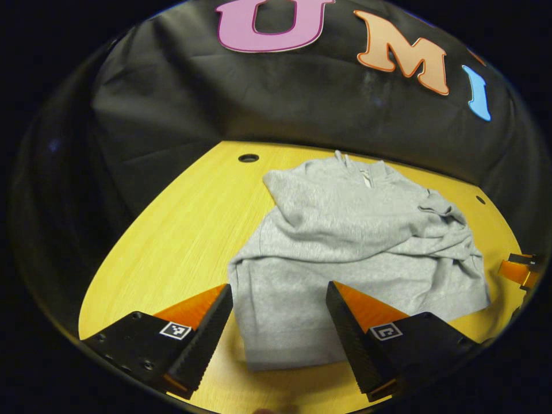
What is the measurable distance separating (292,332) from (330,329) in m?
0.040

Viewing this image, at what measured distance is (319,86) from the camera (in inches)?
14.71

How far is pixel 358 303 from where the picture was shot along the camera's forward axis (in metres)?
0.097

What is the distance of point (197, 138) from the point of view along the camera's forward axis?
1.663ft

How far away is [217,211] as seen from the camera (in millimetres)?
301

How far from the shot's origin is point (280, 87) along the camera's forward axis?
0.384m

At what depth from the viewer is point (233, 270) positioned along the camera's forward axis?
210mm

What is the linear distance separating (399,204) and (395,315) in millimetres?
286

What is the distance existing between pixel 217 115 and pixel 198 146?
0.425 ft

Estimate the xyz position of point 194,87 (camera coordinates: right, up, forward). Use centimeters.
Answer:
(-23.2, 38.1, 37.3)

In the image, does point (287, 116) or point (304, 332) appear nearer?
point (304, 332)

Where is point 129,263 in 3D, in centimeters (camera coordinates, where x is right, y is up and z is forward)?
(-22.3, -9.5, 20.1)

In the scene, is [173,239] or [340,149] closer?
[173,239]

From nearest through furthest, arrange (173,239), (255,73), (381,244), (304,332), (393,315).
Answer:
1. (393,315)
2. (304,332)
3. (381,244)
4. (173,239)
5. (255,73)

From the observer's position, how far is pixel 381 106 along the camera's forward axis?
391mm

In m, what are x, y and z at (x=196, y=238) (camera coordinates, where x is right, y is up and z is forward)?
(-0.119, -0.053, 0.254)

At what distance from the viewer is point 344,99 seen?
39.6 cm

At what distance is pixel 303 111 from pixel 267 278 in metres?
0.467

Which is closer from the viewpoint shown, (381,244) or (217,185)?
(381,244)

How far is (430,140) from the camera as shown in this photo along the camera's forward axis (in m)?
0.390

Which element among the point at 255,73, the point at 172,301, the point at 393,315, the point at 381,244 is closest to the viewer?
the point at 393,315

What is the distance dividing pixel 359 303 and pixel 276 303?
103 millimetres

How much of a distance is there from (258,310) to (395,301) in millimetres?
165
